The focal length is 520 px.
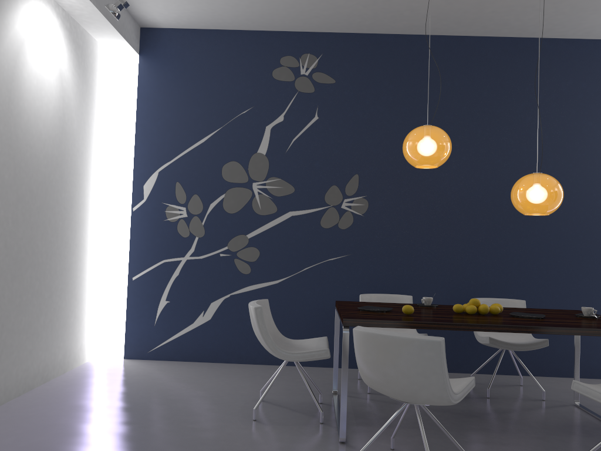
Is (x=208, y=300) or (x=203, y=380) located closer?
(x=203, y=380)

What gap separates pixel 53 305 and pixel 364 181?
3.17 meters

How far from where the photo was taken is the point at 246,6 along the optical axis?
4.98 m

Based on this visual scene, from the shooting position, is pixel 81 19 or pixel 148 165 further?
pixel 148 165

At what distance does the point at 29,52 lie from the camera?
3982mm

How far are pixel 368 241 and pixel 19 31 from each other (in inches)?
140

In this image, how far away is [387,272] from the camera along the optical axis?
5370mm

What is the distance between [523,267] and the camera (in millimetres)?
5340

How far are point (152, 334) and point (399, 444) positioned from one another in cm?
303

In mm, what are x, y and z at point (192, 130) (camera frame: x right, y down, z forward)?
(-1141, -998, 5482)

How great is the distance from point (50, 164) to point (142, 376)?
79.9 inches

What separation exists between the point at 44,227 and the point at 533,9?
15.6 feet

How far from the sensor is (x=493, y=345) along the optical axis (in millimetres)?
4421

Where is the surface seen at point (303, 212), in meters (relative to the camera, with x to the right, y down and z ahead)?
(0.03, -0.13, 5.42)

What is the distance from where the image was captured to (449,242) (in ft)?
17.6

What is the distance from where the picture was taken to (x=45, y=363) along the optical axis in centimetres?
439

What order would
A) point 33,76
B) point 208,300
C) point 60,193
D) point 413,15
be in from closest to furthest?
point 33,76, point 60,193, point 413,15, point 208,300

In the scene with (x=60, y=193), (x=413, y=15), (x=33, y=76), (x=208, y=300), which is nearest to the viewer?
(x=33, y=76)

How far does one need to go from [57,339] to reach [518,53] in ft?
17.4

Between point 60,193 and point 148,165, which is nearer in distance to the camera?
point 60,193

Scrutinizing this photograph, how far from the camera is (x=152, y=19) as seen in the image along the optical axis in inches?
210

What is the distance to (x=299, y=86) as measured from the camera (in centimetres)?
548

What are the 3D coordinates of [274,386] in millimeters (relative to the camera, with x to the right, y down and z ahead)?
(-229, 1409, 4567)
